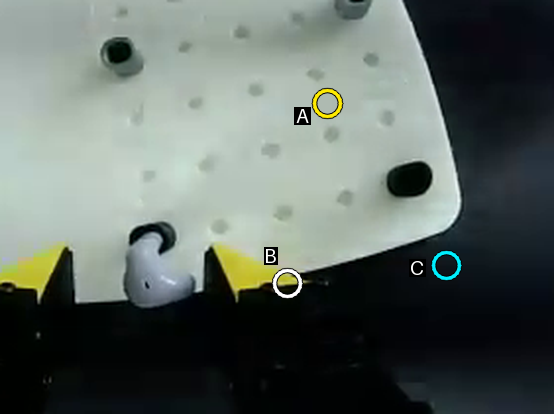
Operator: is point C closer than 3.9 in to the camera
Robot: No.
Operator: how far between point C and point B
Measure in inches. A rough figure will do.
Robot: 3 in.
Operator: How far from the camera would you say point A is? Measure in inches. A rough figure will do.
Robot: 5 in.
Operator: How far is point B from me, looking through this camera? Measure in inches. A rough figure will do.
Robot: 4 in.
